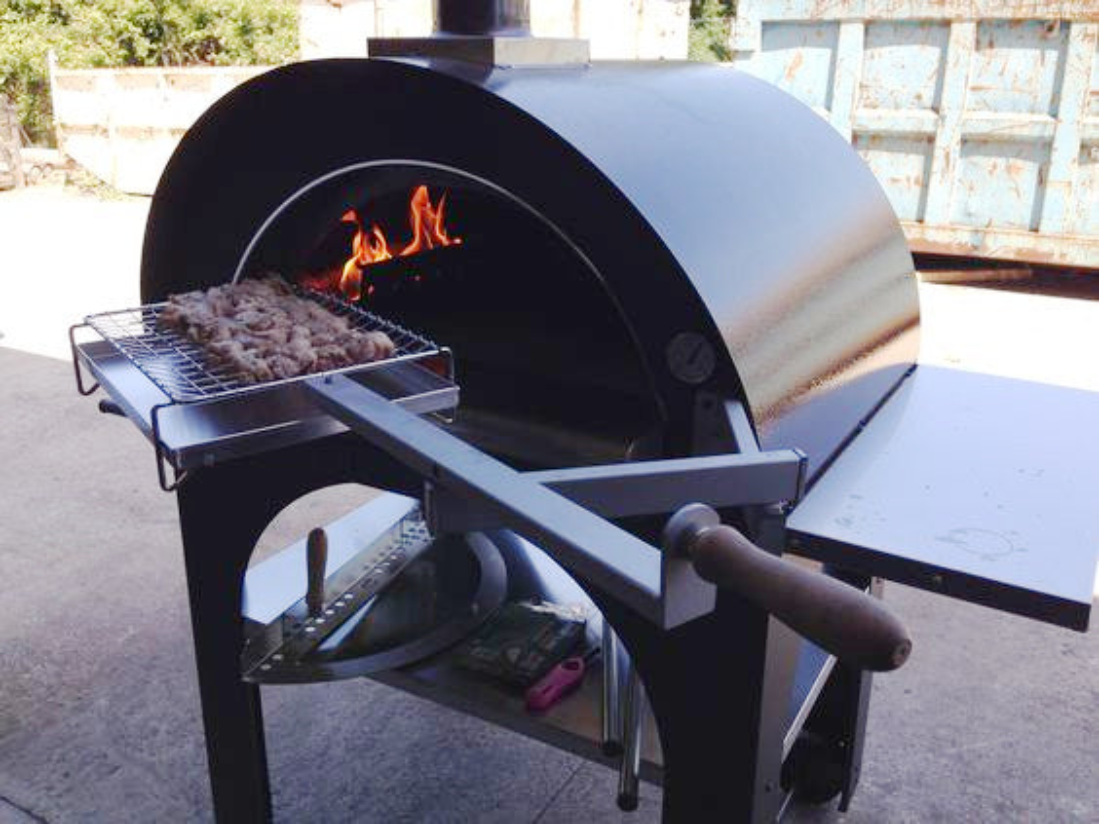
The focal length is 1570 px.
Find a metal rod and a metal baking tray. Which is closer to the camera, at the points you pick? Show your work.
Metal rod: pixel (610, 692), depth ≈ 221.7 cm
Metal baking tray: pixel (232, 404), depth ≈ 196.4 cm
Depths: 196.4 < 221.7
Closer to the camera: metal baking tray
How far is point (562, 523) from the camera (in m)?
1.583
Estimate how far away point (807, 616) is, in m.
1.429
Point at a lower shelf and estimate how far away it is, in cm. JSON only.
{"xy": [480, 690], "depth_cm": 222.7}
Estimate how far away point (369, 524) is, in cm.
284.8
